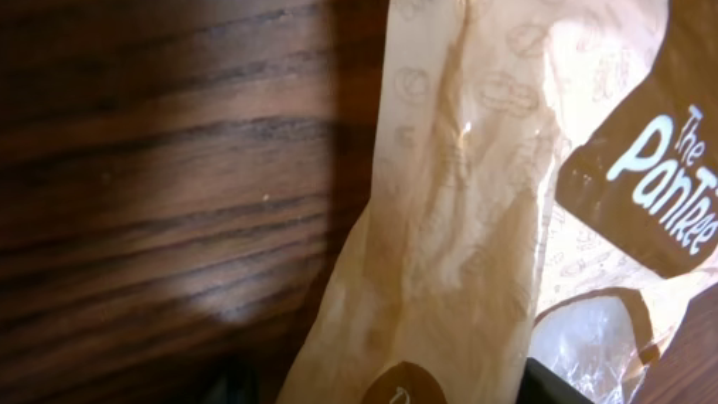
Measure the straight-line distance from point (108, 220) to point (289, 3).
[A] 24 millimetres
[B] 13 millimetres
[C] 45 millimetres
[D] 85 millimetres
C
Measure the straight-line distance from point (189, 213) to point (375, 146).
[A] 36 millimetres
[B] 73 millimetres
A
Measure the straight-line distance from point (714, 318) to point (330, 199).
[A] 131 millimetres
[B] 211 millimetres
B
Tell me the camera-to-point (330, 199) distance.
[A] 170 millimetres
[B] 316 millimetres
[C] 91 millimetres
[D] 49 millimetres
C
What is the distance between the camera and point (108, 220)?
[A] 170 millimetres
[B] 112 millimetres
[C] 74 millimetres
C
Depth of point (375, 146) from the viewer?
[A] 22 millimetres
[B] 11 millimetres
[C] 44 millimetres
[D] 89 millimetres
D
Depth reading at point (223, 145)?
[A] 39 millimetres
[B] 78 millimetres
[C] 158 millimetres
B
